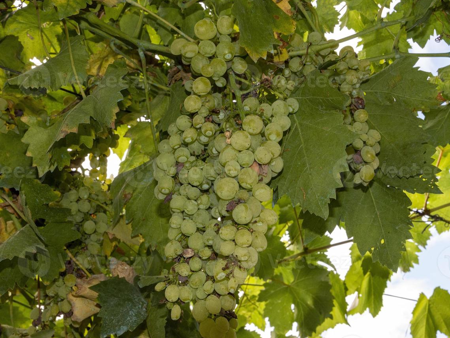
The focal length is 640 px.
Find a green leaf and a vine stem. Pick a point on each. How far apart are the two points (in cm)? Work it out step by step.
Green leaf: at (304, 150), depth ≈ 49.5 cm
Vine stem: at (347, 38), depth ≈ 53.2 cm
Gap in the image plane ≈ 10.3 cm
Depth gap = 53.2 - 49.5 = 3.7 cm
Distance = √(gap in the image plane² + depth gap²) = √(10.3² + 3.7²) = 10.9 cm
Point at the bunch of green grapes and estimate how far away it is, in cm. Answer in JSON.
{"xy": [216, 181], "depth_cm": 45.6}
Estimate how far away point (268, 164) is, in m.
0.468
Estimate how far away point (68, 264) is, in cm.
64.3
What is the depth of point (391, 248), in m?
0.554
